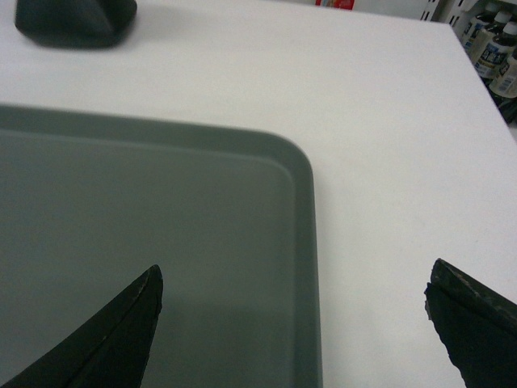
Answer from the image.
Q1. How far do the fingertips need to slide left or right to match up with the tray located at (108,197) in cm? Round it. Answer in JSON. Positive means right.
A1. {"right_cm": -10}

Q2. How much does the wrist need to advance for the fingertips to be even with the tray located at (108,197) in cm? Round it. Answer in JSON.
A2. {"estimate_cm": 9}

